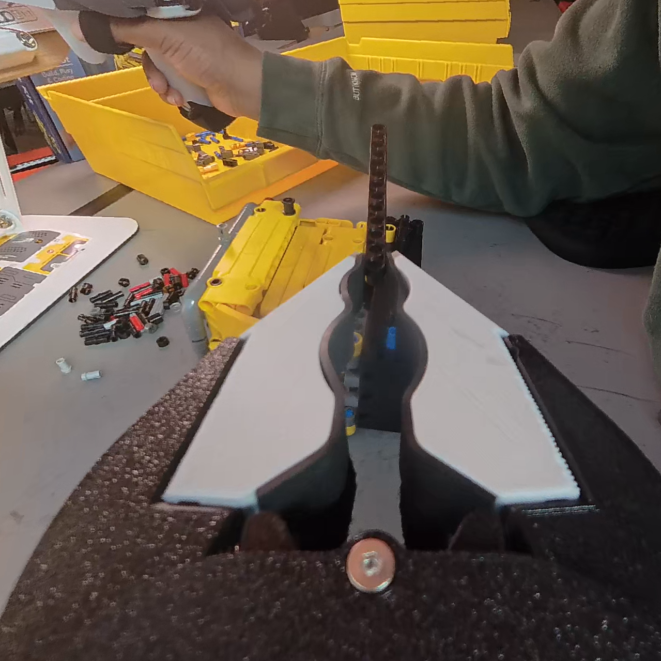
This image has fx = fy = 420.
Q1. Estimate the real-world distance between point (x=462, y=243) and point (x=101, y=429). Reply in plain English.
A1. The direct distance between point (x=462, y=243) and point (x=101, y=429) works out to 29.9 centimeters.

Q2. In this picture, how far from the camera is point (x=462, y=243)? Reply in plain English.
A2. The distance between the lens and point (x=462, y=243) is 35.9 centimeters.

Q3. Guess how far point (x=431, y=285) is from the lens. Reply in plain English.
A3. The distance from the camera to point (x=431, y=285) is 11.2 centimeters.

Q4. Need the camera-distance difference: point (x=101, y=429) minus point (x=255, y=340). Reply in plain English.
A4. Along the viewing axis, point (x=101, y=429) lies beyond point (x=255, y=340) by 16.5 centimeters.

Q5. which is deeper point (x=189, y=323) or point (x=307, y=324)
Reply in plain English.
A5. When point (x=189, y=323) and point (x=307, y=324) are compared by camera distance, the farther is point (x=189, y=323).

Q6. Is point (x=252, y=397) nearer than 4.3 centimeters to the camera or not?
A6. No.

